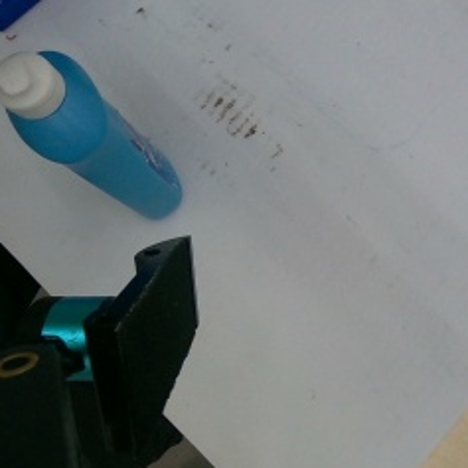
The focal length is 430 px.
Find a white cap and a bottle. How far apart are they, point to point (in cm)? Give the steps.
White cap: at (26, 83), depth ≈ 21.5 cm
Bottle: at (70, 125), depth ≈ 24.0 cm
Gap across the image ≈ 1.7 cm
Depth gap = 24.0 - 21.5 = 2.5 cm
Straight-line distance = sqrt(gap across the image^2 + depth gap^2) = sqrt(1.7^2 + 2.5^2) = 3.0 cm
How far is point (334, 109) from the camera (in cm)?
41.9
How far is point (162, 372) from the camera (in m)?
0.083
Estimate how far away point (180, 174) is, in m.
0.411
